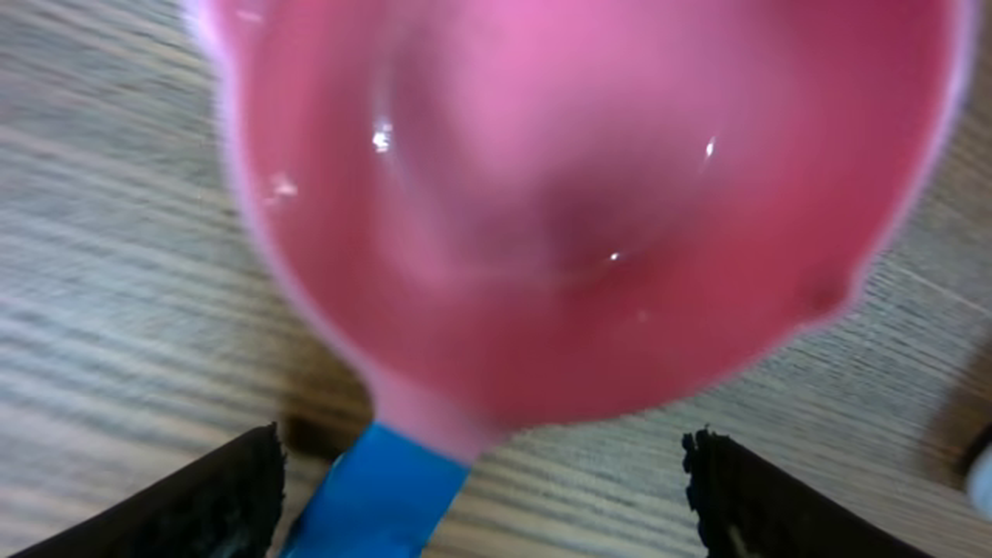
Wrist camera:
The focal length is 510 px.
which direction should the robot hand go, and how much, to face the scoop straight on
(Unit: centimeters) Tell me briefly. Approximately 1.4 cm right and 4.7 cm up.
